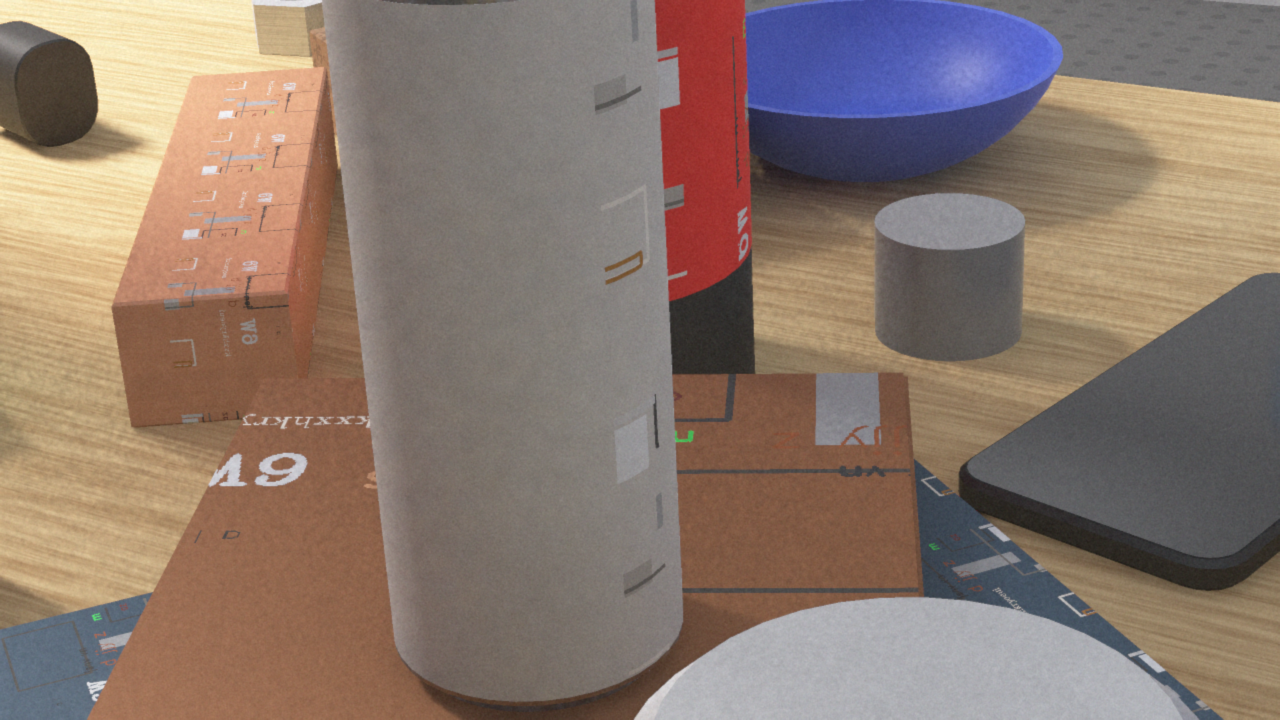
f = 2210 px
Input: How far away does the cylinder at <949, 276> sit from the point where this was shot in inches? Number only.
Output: 23.1
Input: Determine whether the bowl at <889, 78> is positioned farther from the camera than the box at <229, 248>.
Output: yes
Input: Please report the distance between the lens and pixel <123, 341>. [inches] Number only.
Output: 22.6
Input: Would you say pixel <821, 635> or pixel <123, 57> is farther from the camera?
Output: pixel <123, 57>
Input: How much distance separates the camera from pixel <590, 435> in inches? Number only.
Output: 14.3
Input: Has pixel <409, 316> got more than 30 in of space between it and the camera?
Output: no
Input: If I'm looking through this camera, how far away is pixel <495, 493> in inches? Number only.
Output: 14.3
